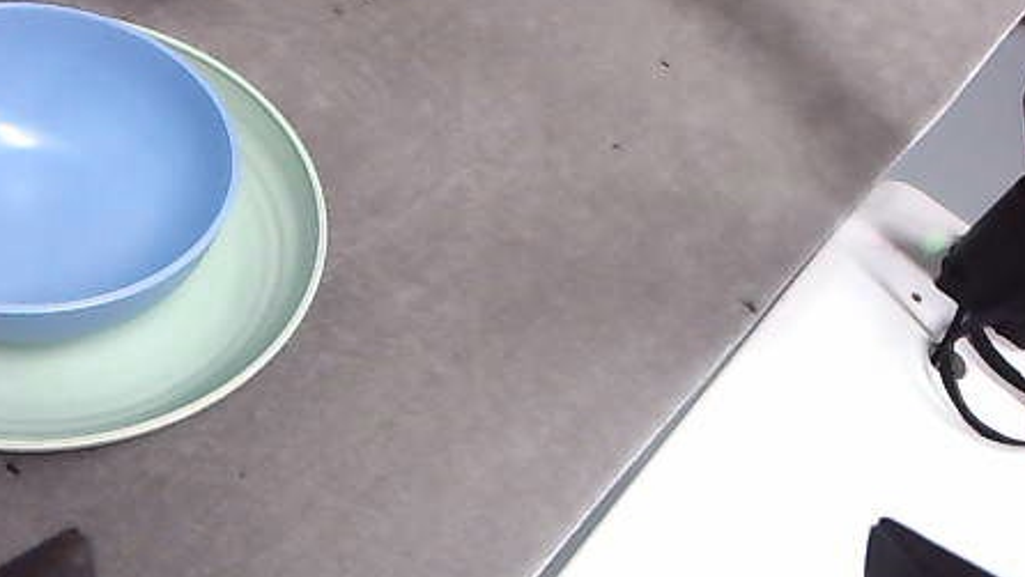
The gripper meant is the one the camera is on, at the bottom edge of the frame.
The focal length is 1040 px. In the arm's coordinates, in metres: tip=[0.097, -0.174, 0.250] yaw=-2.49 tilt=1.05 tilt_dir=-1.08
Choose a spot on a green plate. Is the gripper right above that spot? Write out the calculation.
Green plate: at (106, 387)
Spot straight below the gripper: below the picture
Gap right in the picture ≈ -0.080 m
Gap up in the picture ≈ 0.154 m
Picture right, in the arm's axes = (cos(yaw), sin(yaw)) = (cos(-2.49), sin(-2.49)) = (-0.795, -0.606)
Picture up, in the arm's axes = (-sin(yaw), cos(yaw)) = (0.606, -0.795)
Move = gap right * picture right + gap up * picture up = -0.080 * (-0.795, -0.606) + 0.154 * (0.606, -0.795) = (0.157, -0.074) m
Target = tip + move = (0.097, -0.174) + (0.157, -0.074) = (0.254, -0.248) m
Distance to move = sqrt(0.157^2 + (-0.074)^2) = 0.174 m
Lined up (within 0.02 m)? 0.174 >= 0.02, so no
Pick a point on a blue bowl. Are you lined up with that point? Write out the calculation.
Blue bowl: at (14, 164)
Spot straight below the gripper: below the picture
Gap right in the picture ≈ -0.135 m
Gap up in the picture ≈ 0.250 m
Picture right, in the arm's axes = (cos(yaw), sin(yaw)) = (cos(-2.49), sin(-2.49)) = (-0.795, -0.606)
Picture up, in the arm's axes = (-sin(yaw), cos(yaw)) = (0.606, -0.795)
Move = gap right * picture right + gap up * picture up = -0.135 * (-0.795, -0.606) + 0.250 * (0.606, -0.795) = (0.259, -0.117) m
Target = tip + move = (0.097, -0.174) + (0.259, -0.117) = (0.356, -0.291) m
Distance to move = sqrt(0.259^2 + (-0.117)^2) = 0.284 m
Lined up (within 0.02 m)? 0.284 >= 0.02, so no
